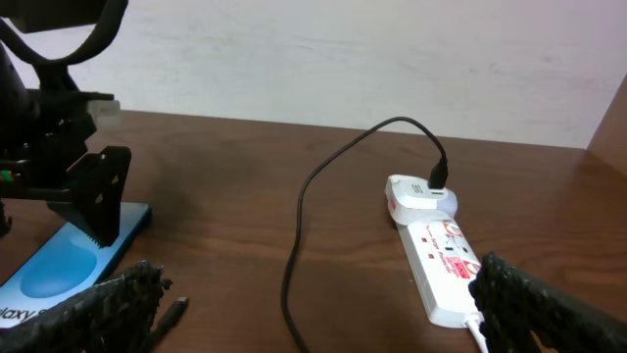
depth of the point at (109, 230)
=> 236 mm
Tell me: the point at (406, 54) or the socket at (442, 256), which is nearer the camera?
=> the socket at (442, 256)
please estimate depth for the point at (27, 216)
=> 343 mm
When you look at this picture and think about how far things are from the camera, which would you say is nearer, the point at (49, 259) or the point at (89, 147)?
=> the point at (49, 259)
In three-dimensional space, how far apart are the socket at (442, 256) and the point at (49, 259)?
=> 362 mm
